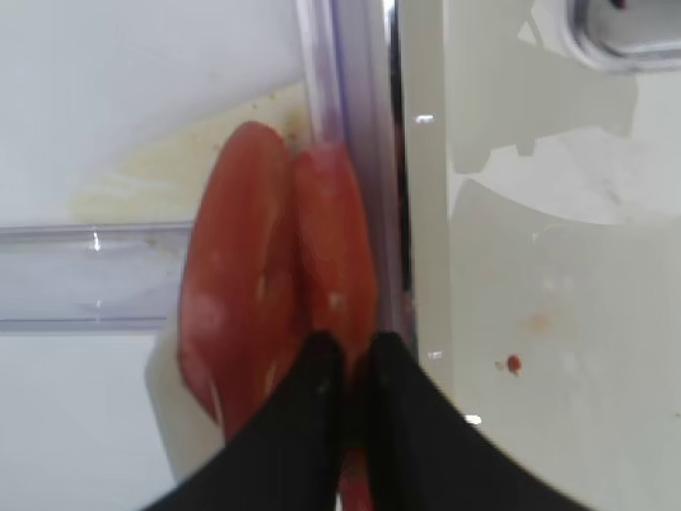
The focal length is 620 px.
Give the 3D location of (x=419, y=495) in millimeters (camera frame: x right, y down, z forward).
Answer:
(8, 25, 67)

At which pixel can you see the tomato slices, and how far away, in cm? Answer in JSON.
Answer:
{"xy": [331, 277], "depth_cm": 11.5}

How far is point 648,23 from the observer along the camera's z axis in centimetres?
10.0

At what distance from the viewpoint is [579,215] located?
153 millimetres

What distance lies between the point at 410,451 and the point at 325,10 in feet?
0.330

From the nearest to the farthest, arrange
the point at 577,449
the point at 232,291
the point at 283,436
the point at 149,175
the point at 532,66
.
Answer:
the point at 283,436 → the point at 232,291 → the point at 532,66 → the point at 149,175 → the point at 577,449

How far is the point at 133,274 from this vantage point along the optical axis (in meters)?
0.182

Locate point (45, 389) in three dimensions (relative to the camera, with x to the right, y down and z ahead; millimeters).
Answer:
(-97, 44, 209)

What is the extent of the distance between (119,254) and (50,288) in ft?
0.089

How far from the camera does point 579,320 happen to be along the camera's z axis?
167mm

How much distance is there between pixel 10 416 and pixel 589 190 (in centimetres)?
19.8

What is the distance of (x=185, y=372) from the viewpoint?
0.371 feet

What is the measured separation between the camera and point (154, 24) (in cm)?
14.6

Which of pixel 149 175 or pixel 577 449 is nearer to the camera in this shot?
pixel 149 175

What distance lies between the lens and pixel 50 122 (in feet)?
0.531

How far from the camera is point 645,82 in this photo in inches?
5.33

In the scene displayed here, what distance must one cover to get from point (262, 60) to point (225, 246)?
0.055 meters

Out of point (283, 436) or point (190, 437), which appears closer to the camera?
point (283, 436)
